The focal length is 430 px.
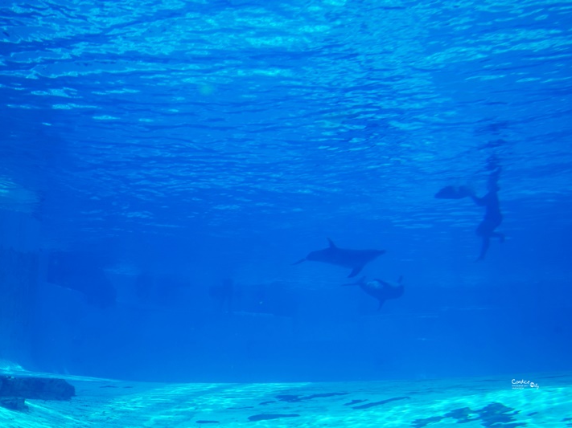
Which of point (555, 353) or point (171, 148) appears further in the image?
point (555, 353)

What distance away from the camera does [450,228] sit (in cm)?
2998

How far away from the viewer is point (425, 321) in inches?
2816

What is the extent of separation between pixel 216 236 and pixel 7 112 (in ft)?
60.5

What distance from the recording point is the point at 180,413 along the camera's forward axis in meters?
10.6

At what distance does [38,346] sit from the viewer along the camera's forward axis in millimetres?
37878

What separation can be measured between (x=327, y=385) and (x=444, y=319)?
202 feet

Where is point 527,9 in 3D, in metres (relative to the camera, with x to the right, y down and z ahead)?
(5.86, -4.98, 10.45)

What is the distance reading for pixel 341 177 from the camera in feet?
69.7

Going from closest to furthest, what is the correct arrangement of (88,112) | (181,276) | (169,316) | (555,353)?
(88,112)
(181,276)
(169,316)
(555,353)

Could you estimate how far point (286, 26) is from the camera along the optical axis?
11360mm

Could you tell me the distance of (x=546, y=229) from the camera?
29.7 meters

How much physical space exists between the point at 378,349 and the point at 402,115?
162 feet

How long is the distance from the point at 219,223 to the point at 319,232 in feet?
24.1

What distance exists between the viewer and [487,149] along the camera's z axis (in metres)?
18.0

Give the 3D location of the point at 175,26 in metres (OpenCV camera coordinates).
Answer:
(-2.87, -4.88, 11.34)

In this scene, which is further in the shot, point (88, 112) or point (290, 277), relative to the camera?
point (290, 277)

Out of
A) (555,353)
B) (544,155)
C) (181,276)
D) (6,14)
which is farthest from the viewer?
(555,353)

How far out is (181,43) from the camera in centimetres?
1197

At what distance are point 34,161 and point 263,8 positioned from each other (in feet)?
47.5

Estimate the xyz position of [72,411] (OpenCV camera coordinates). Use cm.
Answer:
(-473, 439, 970)

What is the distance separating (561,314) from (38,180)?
81.6 m

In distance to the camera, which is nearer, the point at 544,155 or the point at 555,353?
the point at 544,155
